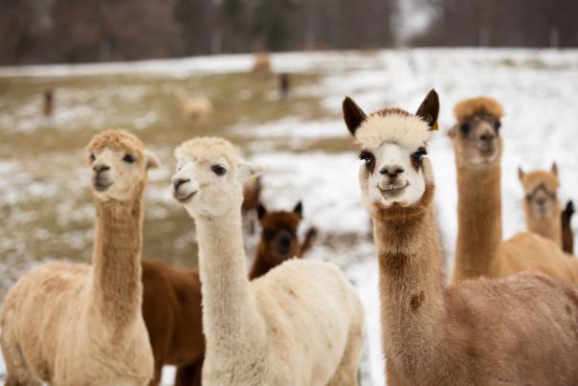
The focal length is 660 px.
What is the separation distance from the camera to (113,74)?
29641mm

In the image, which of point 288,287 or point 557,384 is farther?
point 288,287

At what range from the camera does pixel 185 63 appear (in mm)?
32781

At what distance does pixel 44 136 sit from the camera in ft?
65.3

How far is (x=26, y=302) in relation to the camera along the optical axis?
4.67 metres

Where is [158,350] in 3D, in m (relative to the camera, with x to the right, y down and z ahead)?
(-0.99, 1.19, 4.98)

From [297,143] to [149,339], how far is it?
1273 centimetres

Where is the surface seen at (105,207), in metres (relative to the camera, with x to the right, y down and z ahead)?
(-1.20, 0.09, 4.28)

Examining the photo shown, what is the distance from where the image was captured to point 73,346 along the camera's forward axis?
4.18 metres

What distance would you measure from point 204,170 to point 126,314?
112cm

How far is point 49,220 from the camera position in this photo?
464 inches

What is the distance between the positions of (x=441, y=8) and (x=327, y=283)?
40.4m

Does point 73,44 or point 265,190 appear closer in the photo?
point 265,190

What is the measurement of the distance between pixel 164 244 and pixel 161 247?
0.14m

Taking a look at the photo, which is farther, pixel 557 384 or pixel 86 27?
pixel 86 27

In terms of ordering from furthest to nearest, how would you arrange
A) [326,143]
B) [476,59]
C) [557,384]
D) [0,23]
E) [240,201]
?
[0,23] > [476,59] > [326,143] > [240,201] > [557,384]

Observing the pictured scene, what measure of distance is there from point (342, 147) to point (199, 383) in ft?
37.1

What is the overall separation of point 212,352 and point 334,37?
1894 inches

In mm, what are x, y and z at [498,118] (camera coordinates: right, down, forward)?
(1672, -597, 5246)

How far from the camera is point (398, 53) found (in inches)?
1268

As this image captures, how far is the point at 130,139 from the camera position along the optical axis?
14.7 ft

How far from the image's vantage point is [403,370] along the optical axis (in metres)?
2.74

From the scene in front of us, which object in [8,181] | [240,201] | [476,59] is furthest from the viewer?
[476,59]
